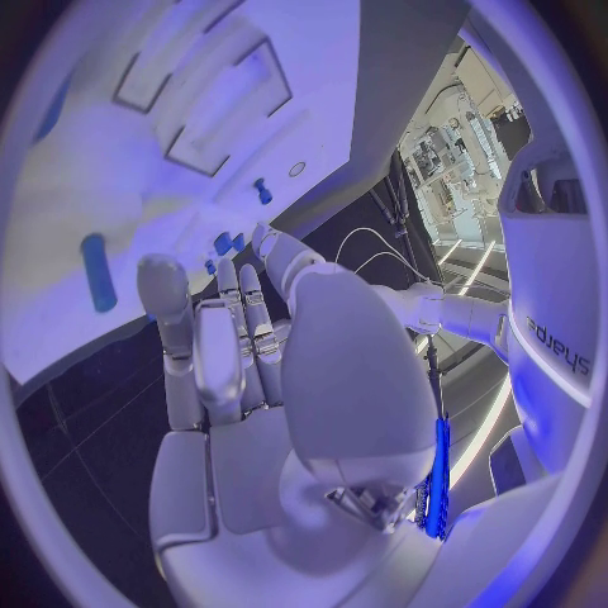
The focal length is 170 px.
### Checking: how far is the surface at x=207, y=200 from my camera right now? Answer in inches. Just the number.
5.4

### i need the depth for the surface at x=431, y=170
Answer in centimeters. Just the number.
219.8

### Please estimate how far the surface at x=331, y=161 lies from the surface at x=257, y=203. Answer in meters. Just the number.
0.118

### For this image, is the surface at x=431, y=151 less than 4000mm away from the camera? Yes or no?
yes

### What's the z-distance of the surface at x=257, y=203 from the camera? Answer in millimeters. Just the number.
201

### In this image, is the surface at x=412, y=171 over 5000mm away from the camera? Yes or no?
no

